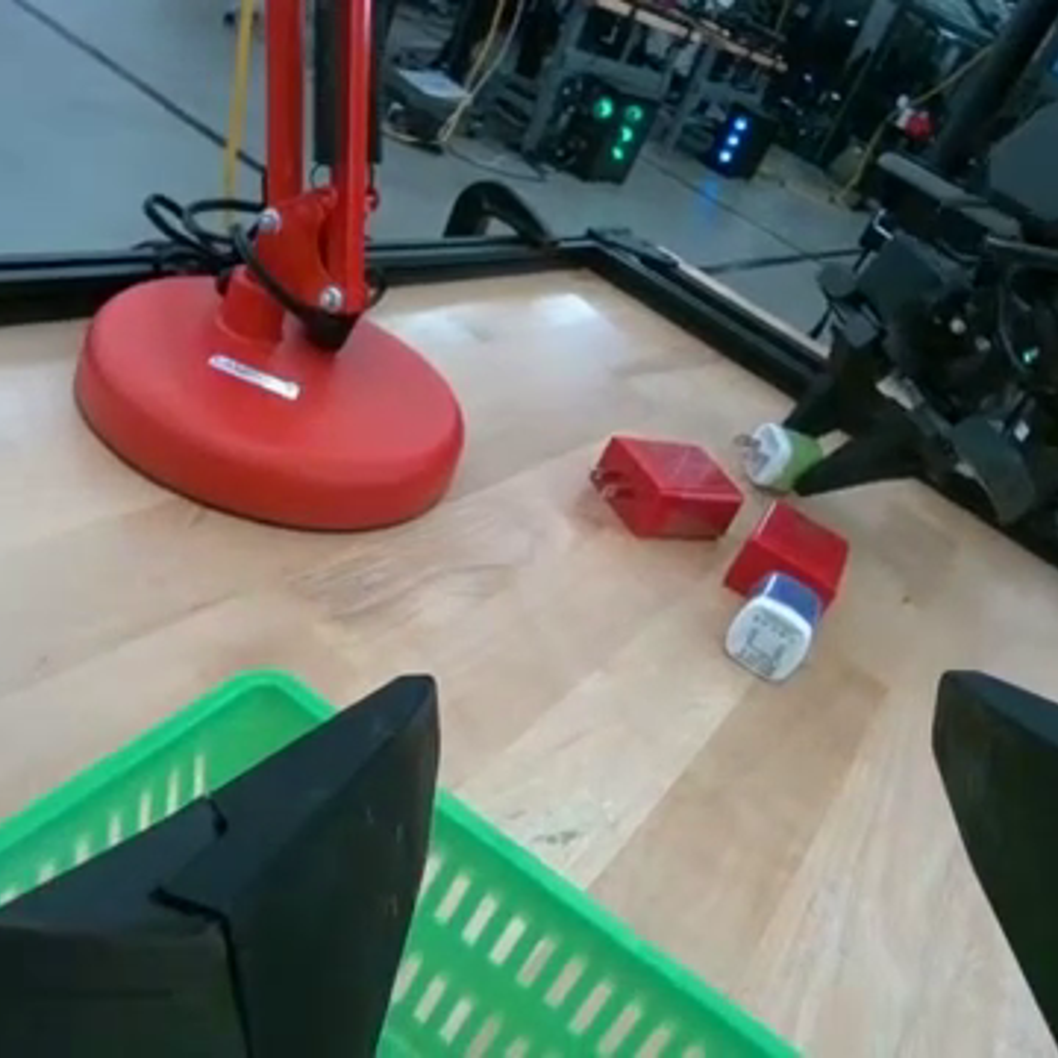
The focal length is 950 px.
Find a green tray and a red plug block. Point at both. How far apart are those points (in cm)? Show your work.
Green tray: at (533, 980), depth ≈ 18.3 cm
Red plug block: at (662, 483), depth ≈ 42.3 cm
Difference across the image ≈ 11.7 cm
Depth difference = 42.3 - 18.3 = 24.0 cm
Total distance = sqrt(difference across the image^2 + depth difference^2) = sqrt(11.7^2 + 24.0^2) = 26.7 cm
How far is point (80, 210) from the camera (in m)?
2.326
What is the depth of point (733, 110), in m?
5.771
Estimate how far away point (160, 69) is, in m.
3.420
